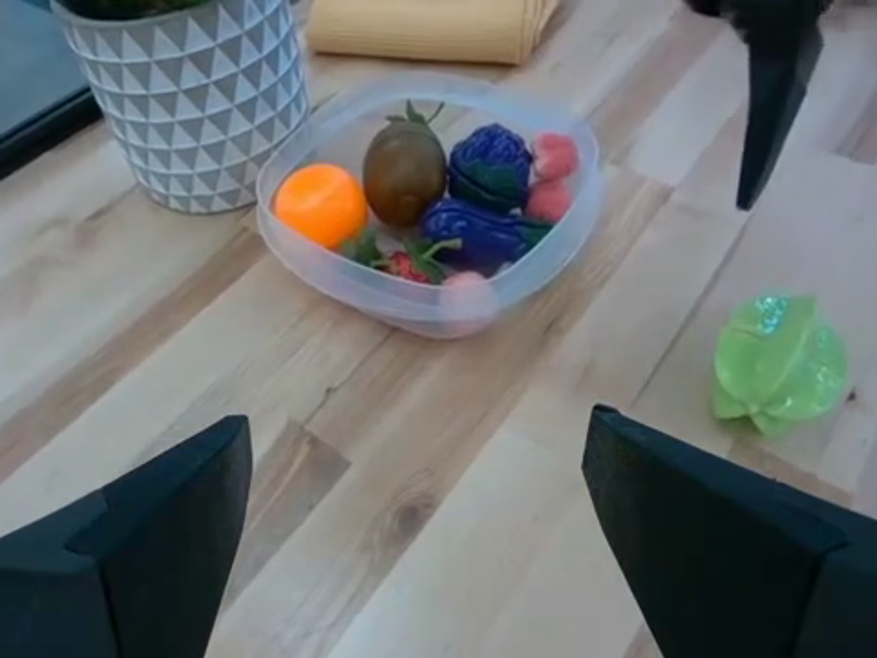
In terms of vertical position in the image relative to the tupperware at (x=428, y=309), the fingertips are further down.
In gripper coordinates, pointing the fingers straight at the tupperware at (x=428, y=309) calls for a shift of 2.2 cm to the right and 2.7 cm down.
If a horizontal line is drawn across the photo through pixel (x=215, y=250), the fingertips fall below it.
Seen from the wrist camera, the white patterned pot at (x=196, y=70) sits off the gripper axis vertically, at 8.1 cm up.
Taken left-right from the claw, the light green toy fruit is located 16.5 cm to the right.
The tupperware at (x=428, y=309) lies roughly 17.0 cm from the fingertips.
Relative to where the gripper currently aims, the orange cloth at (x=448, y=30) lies 5.9 cm to the right and 12.3 cm up.
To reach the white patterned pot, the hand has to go left.
